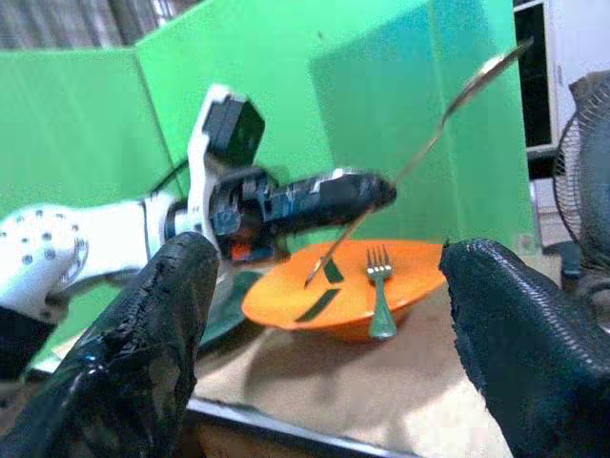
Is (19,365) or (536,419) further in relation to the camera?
(19,365)

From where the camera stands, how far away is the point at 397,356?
0.369 metres

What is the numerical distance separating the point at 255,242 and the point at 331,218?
0.052 meters

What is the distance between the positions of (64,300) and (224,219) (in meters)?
0.124

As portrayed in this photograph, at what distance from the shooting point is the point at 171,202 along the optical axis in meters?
0.266

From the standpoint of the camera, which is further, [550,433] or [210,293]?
[210,293]

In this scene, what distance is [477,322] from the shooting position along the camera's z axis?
84 mm

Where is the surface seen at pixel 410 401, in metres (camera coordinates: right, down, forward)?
(0.085, 0.144, 0.312)

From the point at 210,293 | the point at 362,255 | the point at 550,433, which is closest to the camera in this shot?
the point at 550,433

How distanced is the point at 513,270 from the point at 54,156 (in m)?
0.662

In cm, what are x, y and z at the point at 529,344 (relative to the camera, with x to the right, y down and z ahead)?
(3.9, 2.1, 6.7)

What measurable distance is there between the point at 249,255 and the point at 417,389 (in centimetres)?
19.0

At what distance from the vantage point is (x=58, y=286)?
24.5 cm

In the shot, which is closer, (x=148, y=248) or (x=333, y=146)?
(x=148, y=248)

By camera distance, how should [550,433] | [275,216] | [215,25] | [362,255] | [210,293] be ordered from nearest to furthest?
[550,433] < [210,293] < [275,216] < [362,255] < [215,25]

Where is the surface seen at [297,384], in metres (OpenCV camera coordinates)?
(-0.006, 0.155, 0.372)

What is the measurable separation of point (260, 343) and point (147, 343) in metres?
0.415

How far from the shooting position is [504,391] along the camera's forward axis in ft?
0.245

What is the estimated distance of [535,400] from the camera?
0.215ft

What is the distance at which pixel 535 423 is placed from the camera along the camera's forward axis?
0.066m

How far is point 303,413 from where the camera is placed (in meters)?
0.333

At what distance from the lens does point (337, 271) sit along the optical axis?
44.7 centimetres

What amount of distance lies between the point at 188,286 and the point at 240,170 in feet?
0.574
